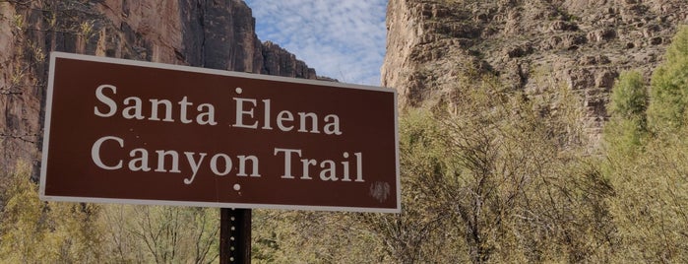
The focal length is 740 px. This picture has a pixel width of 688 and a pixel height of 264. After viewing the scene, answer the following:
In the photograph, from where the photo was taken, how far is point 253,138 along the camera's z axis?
2.45 meters

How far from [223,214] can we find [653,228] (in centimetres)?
993

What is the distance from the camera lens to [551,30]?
6650cm

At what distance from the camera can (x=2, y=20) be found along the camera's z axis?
445 centimetres

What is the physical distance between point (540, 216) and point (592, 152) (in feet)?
15.6

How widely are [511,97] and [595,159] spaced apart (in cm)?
258

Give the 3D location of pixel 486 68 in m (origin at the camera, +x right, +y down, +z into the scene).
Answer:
(11.44, -5.09, 59.31)

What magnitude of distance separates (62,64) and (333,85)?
2.96 ft

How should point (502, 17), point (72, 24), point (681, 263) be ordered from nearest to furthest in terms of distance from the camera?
point (72, 24), point (681, 263), point (502, 17)

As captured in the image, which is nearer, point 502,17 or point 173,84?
point 173,84

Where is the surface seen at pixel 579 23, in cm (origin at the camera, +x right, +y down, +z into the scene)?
(2190, -1012, 6888)

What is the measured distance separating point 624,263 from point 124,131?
30.4 ft

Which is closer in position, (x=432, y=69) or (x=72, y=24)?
(x=72, y=24)

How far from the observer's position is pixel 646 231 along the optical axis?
10.8 meters

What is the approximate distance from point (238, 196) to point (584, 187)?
11907 mm

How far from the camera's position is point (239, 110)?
2.46m

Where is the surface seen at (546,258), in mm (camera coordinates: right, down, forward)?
(2869, 1790, 10469)

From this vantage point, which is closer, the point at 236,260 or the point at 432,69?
the point at 236,260

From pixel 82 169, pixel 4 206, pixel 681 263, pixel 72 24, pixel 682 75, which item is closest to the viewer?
pixel 82 169

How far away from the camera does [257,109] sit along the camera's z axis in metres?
2.49

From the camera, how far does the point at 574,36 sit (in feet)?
213

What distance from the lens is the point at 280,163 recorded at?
2.47 m

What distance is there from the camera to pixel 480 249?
39.5ft
